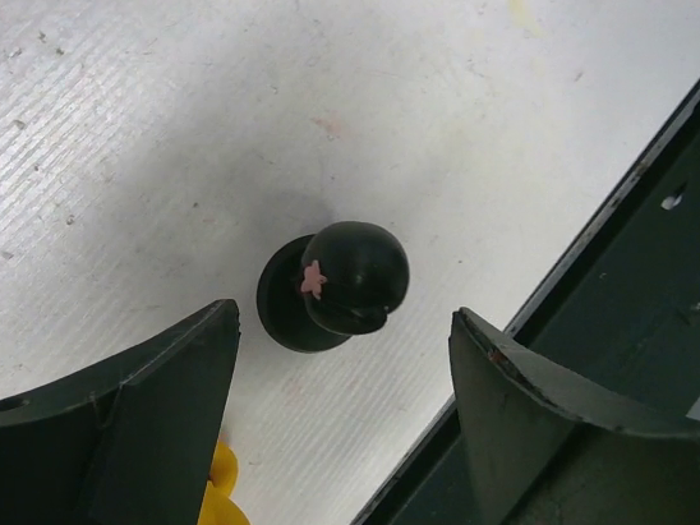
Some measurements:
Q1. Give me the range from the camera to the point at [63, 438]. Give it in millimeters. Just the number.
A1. 65

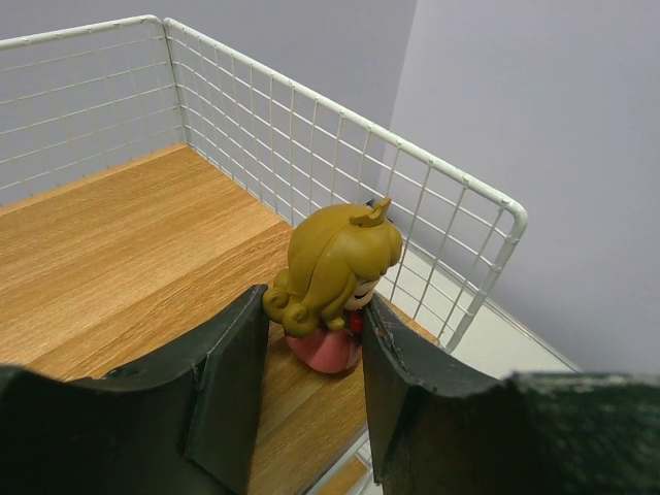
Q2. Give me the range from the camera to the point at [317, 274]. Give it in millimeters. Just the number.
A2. 116

